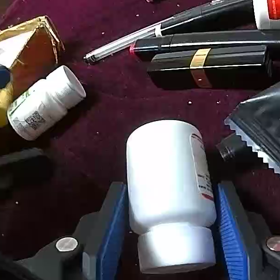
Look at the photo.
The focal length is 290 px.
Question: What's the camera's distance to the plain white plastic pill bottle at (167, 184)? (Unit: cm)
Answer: 10.4 cm.

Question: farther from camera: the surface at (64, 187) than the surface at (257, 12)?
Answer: Yes.

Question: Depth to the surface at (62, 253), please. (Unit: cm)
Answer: 7.6 cm.

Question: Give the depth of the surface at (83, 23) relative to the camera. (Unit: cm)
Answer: 28.9 cm.

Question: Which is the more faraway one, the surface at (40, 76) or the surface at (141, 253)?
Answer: The surface at (40, 76).

